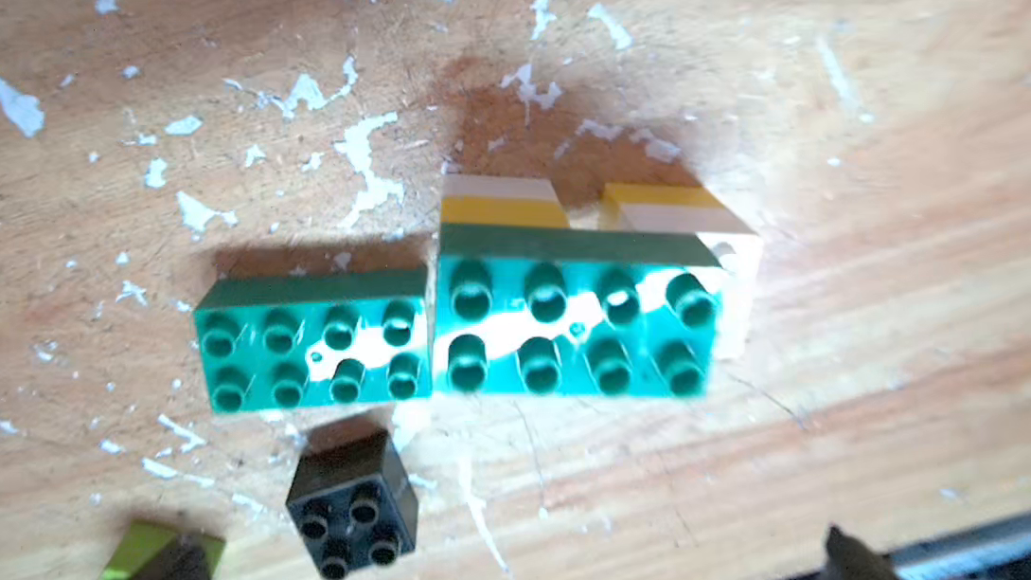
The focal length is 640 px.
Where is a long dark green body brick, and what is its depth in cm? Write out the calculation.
Location: (301, 344)
Edges: (309, 278), (315, 406)
Size in pixels = √((315 - 309)² + (406 - 278)²) = 128 px
Actual size ≈ 3.5 cm
Depth = focal length · actual size / size in pixels = 640 · 3.5 / 128 = 17.5 cm
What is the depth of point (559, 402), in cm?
21.3
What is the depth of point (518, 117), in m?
0.184
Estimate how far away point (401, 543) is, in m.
0.202
